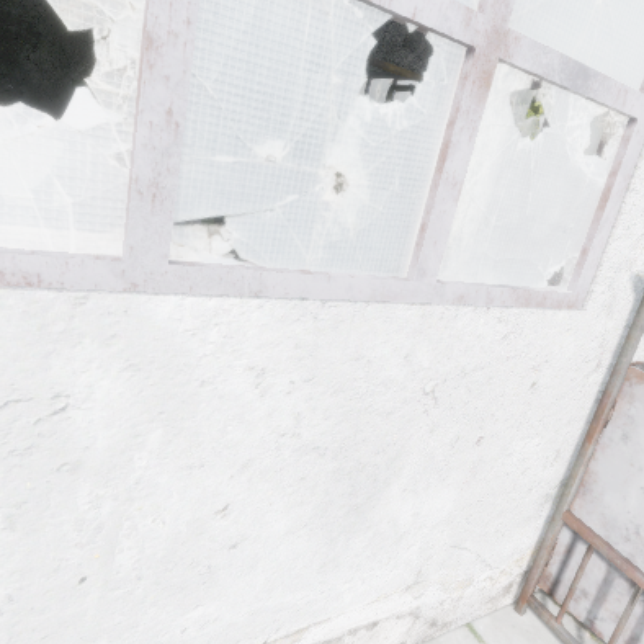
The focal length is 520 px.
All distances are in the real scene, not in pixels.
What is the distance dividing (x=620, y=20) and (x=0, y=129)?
1575 cm

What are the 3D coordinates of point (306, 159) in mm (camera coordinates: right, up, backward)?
(-283, 3463, -11143)

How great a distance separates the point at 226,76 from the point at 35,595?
19.4 meters

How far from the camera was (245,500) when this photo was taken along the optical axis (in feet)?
8.38

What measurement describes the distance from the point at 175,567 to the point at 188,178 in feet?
26.2

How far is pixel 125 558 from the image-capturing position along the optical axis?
7.79 feet

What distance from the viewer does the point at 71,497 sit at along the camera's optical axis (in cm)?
214

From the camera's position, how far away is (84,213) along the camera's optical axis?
418 inches

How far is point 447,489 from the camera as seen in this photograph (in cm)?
329

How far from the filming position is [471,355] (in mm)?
2885

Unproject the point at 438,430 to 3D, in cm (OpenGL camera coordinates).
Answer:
(69, -63, -302)

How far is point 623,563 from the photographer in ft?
11.4

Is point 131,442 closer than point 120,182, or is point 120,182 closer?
point 131,442

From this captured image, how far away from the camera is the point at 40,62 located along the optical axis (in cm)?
1655

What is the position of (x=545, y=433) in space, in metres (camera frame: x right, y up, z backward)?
(1.59, -0.79, -3.58)

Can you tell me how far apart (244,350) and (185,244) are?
6.89 m

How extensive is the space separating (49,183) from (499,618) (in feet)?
53.3

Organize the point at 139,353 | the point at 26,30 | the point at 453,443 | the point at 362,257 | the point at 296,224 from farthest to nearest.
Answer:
the point at 26,30
the point at 296,224
the point at 362,257
the point at 453,443
the point at 139,353

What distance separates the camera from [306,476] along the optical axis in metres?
2.67

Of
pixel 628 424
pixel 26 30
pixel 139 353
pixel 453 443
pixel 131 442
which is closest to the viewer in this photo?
pixel 139 353

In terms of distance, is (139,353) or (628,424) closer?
(139,353)

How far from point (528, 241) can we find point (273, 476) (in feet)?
27.8

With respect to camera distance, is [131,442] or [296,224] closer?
[131,442]
